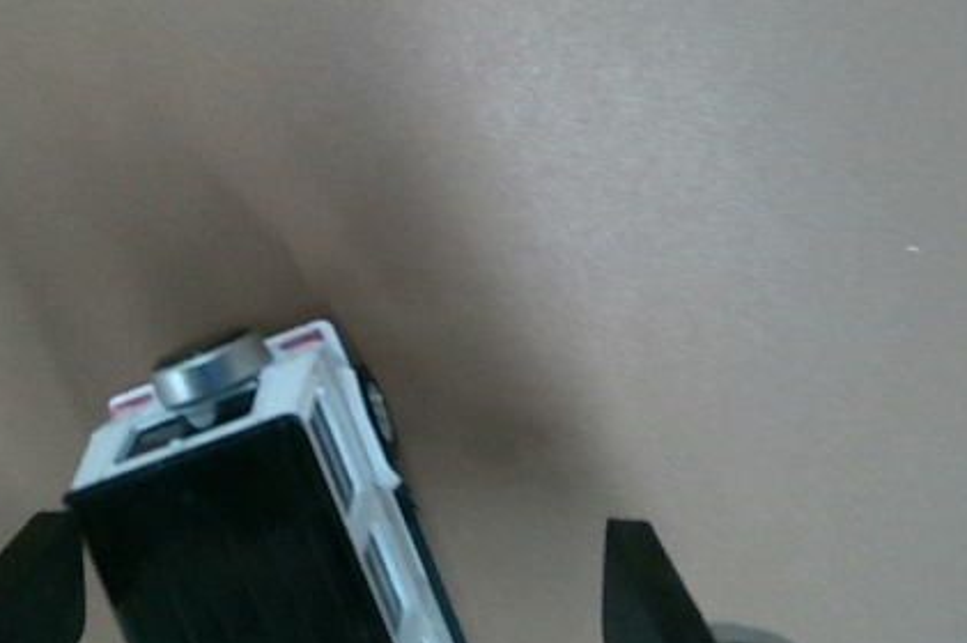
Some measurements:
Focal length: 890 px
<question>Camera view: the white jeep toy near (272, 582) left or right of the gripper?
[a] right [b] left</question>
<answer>[b]</answer>
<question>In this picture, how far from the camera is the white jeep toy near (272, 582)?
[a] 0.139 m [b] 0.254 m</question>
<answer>[a]</answer>
